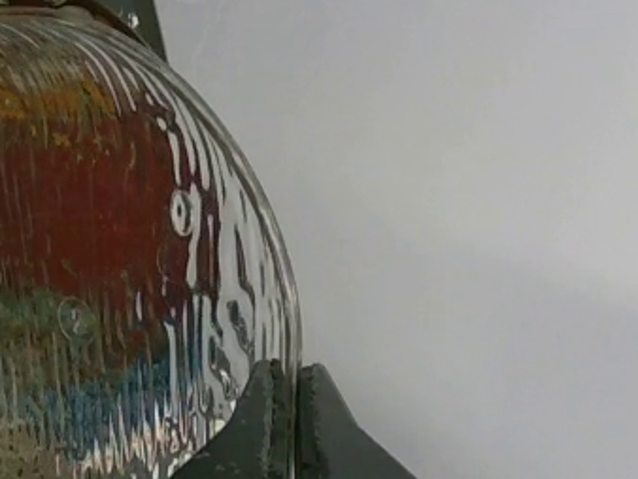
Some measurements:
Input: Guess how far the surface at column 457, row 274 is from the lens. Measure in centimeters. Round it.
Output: About 63 cm from the camera.
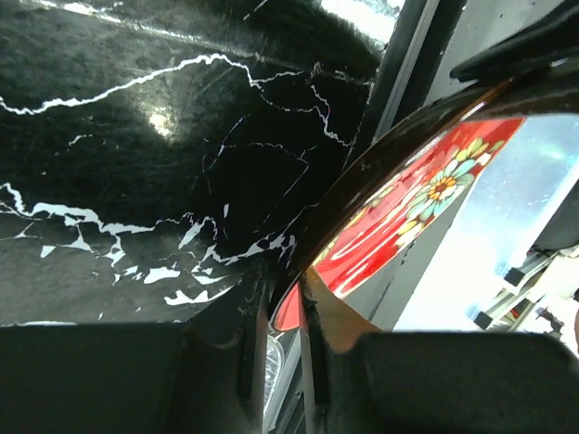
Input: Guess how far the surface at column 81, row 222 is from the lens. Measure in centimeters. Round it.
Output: About 11 cm from the camera.
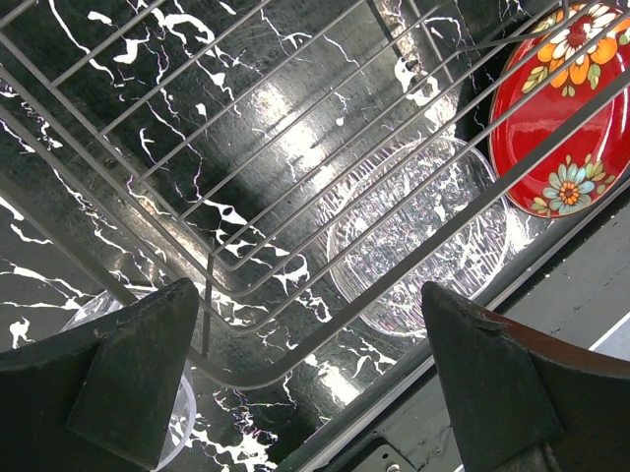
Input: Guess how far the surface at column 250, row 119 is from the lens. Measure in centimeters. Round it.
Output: About 24 cm from the camera.
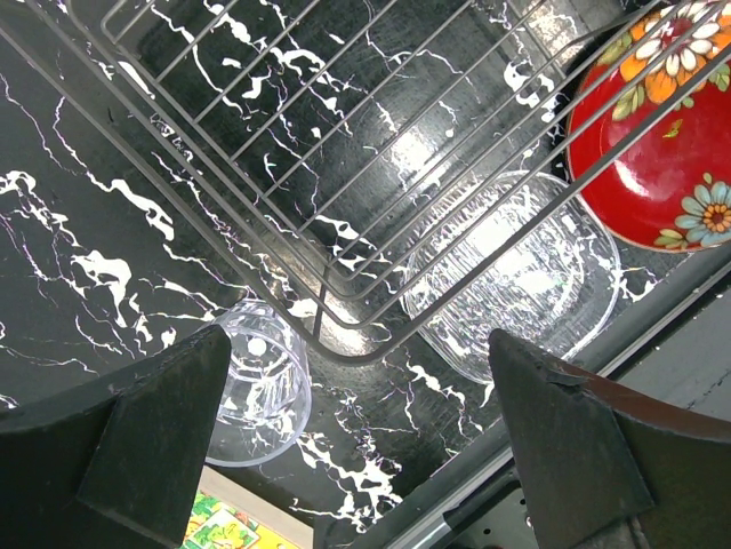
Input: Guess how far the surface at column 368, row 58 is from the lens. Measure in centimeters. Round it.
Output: About 29 cm from the camera.
